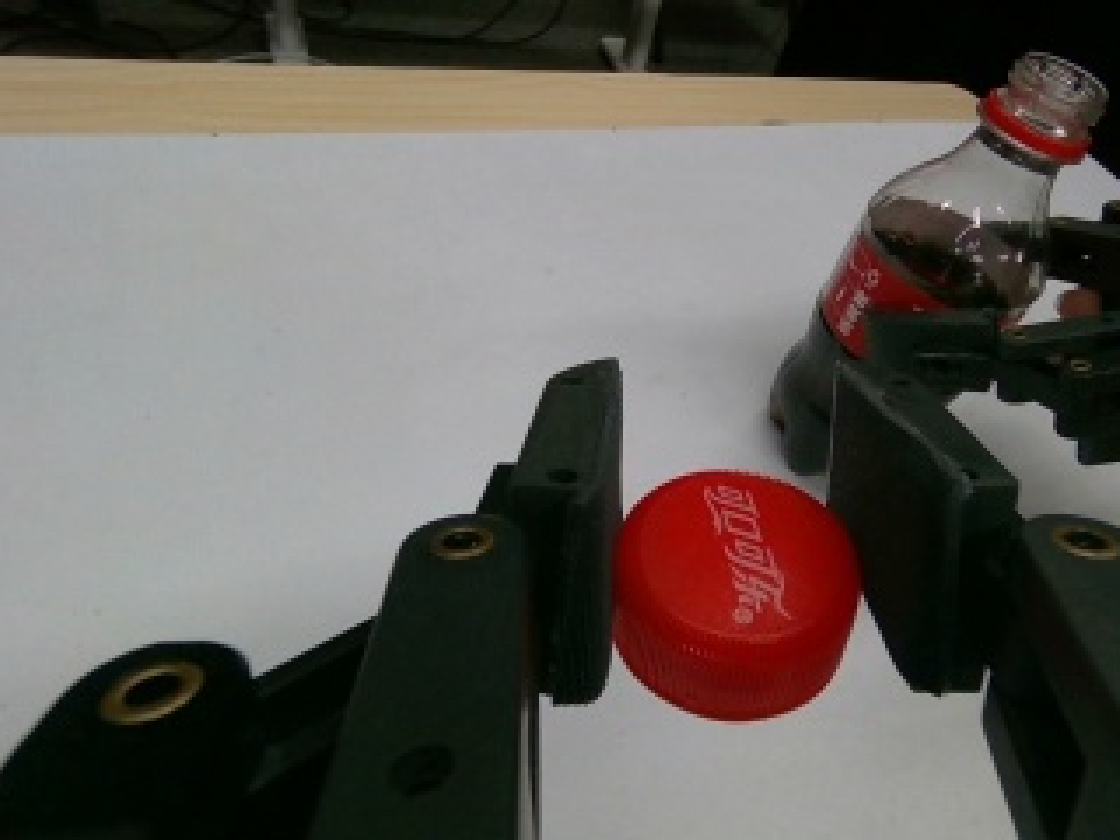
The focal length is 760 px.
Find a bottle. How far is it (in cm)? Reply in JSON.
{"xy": [946, 253], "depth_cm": 23.1}
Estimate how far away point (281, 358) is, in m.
0.272
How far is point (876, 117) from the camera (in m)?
0.570
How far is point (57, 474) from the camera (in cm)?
22.4
